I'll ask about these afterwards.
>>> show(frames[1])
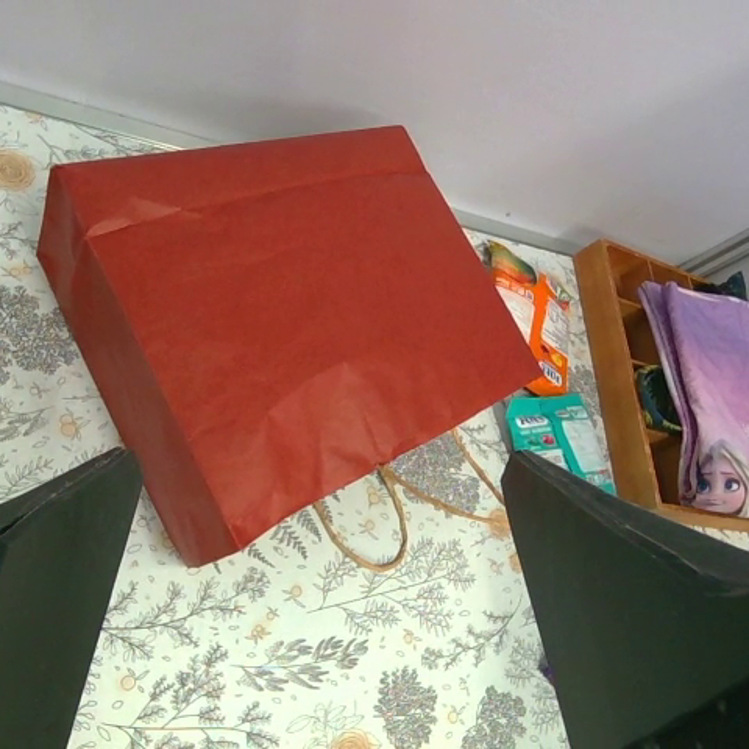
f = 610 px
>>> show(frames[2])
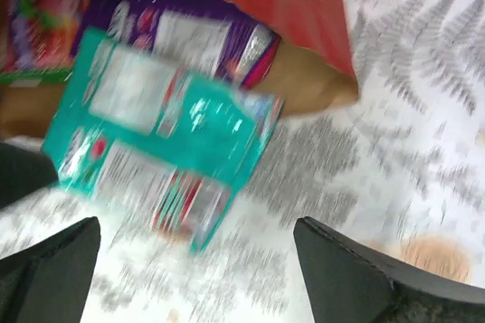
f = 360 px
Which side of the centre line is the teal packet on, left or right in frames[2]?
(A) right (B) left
(B) left

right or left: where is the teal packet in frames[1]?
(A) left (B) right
(B) right

